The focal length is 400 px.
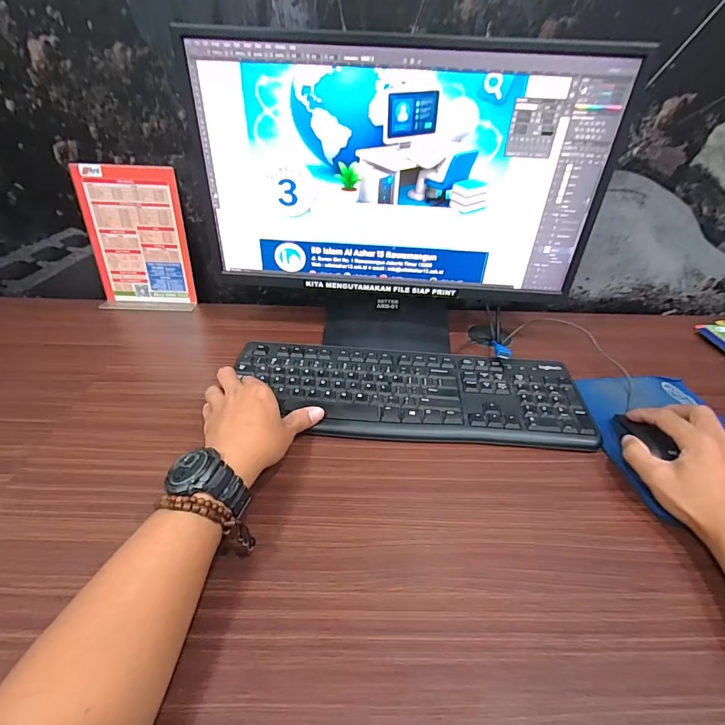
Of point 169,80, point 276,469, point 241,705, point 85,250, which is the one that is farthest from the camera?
point 85,250

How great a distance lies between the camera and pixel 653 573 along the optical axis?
13.51 inches

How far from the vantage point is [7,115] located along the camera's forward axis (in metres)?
0.555

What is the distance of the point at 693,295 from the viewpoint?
2.365ft

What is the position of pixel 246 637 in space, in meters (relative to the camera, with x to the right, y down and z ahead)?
(-0.084, 0.201, 0.295)

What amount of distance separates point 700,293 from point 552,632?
0.698m

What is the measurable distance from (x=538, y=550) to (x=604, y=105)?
46.5 cm

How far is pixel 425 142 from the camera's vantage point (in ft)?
1.548

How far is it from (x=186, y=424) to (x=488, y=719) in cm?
39.0

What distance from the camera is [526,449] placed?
0.436 m

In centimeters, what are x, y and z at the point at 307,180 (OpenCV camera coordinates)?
(-6.8, -22.5, 50.0)

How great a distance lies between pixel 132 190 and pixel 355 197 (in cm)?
35.2

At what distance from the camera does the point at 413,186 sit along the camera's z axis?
49.9cm

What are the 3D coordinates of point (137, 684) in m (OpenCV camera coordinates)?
(-0.129, 0.185, 0.231)

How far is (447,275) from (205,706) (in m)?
0.507

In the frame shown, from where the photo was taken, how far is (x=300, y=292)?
0.708 metres

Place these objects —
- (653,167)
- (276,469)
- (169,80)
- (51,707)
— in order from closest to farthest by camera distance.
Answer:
(51,707)
(276,469)
(169,80)
(653,167)

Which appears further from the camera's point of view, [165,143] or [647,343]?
[647,343]

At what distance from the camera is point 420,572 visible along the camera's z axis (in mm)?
337

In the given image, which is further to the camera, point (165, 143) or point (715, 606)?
point (165, 143)

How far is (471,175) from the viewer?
1.604 ft

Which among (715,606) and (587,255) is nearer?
(715,606)

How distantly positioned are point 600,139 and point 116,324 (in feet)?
2.382
